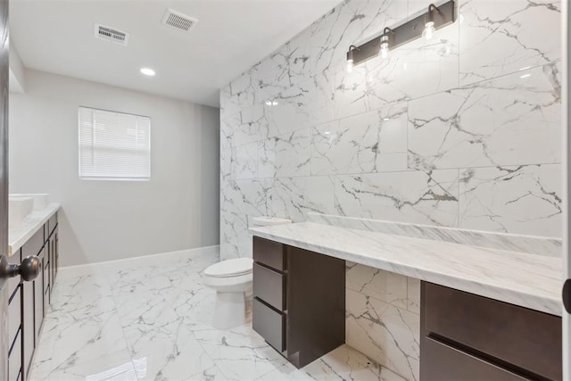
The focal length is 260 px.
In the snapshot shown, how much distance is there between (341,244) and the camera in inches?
54.9

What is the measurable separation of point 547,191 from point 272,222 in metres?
1.86

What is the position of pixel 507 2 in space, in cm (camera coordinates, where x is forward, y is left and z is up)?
(124, -104, 88)

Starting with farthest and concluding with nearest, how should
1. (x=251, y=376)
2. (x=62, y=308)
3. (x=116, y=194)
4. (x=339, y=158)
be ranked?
(x=116, y=194), (x=62, y=308), (x=339, y=158), (x=251, y=376)

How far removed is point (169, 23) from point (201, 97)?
183cm

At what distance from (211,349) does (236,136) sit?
2.30 meters

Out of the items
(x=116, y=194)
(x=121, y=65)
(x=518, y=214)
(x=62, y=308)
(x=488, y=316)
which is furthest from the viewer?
(x=116, y=194)

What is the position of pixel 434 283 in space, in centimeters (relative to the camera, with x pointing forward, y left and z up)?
(95, -53, -33)

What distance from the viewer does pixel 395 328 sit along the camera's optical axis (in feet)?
5.34

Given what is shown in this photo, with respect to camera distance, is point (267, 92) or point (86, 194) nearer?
point (267, 92)

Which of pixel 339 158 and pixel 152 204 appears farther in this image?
pixel 152 204

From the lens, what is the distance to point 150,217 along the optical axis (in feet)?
12.8

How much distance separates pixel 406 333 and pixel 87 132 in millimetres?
4064

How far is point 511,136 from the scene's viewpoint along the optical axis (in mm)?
1226

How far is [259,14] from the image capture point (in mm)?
2127

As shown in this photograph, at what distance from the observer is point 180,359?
1766 millimetres

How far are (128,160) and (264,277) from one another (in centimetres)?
303

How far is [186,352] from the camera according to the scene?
183 cm

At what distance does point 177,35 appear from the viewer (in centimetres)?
238

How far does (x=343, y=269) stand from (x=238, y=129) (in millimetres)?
2127

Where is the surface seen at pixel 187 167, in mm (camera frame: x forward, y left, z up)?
(4246, 1568, 372)

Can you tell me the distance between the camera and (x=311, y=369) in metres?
1.68

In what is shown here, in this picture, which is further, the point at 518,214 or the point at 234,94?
the point at 234,94
